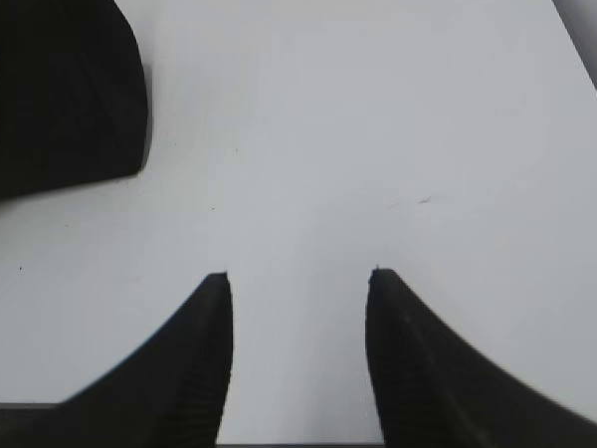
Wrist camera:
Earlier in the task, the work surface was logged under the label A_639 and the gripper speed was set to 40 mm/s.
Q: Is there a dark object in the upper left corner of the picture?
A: Yes, a dark object is partly in view there.
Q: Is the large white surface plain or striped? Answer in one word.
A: Plain
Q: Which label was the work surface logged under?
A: The work surface was logged under the label A_639.
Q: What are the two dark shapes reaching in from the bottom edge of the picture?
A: They are the two fingers of the gripper.
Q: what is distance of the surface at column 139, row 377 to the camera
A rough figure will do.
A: 8cm
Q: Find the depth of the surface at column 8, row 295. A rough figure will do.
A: 37cm
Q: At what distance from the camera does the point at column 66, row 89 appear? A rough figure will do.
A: 36cm
